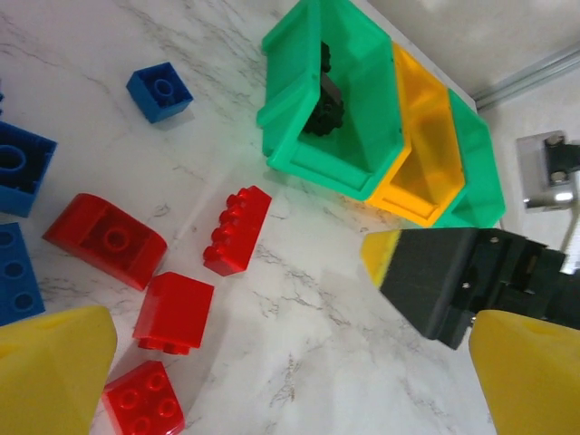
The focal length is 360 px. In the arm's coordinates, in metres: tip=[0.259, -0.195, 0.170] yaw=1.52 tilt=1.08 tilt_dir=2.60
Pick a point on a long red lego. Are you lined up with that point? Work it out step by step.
Long red lego: pixel (93, 230)
Spot straight below the gripper: (113, 339)
Gap right in the picture ≈ -0.027 m
Gap up in the picture ≈ 0.057 m
Picture right, in the arm's axes = (cos(yaw), sin(yaw)) = (cos(1.52), sin(1.52)) = (0.051, 0.999)
Picture up, in the arm's axes = (-sin(yaw), cos(yaw)) = (-0.999, 0.051)
Move = gap right * picture right + gap up * picture up = -0.027 * (0.051, 0.999) + 0.057 * (-0.999, 0.051) = (-0.058, -0.024) m
New position = tip + move = (0.259, -0.195) + (-0.058, -0.024) = (0.201, -0.219) m
Distance to move = sqrt((-0.058)^2 + (-0.024)^2) = 0.063 m
Lined up (within 0.02 m)? 0.063 >= 0.02, so no
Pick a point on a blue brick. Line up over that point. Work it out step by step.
Blue brick: pixel (156, 86)
Spot straight below the gripper: (113, 339)
Gap right in the picture ≈ -0.009 m (measured in the arm's xy plane; from this camera angle, the point appears right of the landing spot)
Gap up in the picture ≈ 0.170 m
Picture right, in the arm's axes = (cos(yaw), sin(yaw)) = (cos(1.52), sin(1.52)) = (0.051, 0.999)
Picture up, in the arm's axes = (-sin(yaw), cos(yaw)) = (-0.999, 0.051)
Move = gap right * picture right + gap up * picture up = -0.009 * (0.051, 0.999) + 0.170 * (-0.999, 0.051) = (-0.170, 0.000) m
New position = tip + move = (0.259, -0.195) + (-0.170, 0.000) = (0.089, -0.195) m
Distance to move = sqrt((-0.170)^2 + 0.000^2) = 0.170 m
Lined up to begin with (within 0.02 m)? 0.170 >= 0.02, so no
